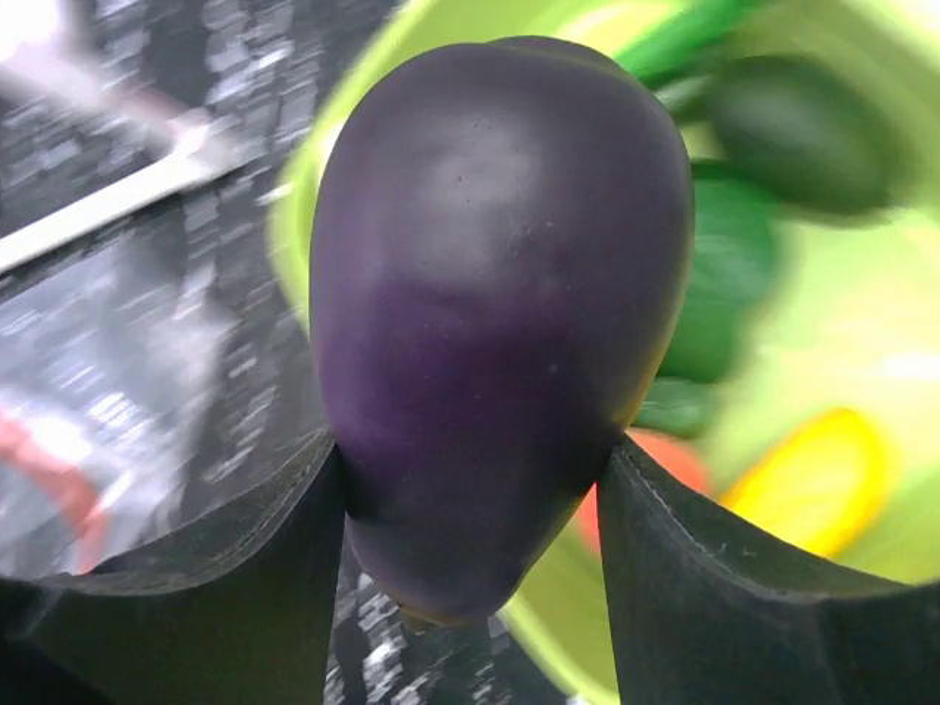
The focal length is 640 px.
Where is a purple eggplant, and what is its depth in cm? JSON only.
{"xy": [503, 241], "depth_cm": 9.2}
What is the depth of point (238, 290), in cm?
49.8
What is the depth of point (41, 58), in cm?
34.5
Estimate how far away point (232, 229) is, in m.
0.51
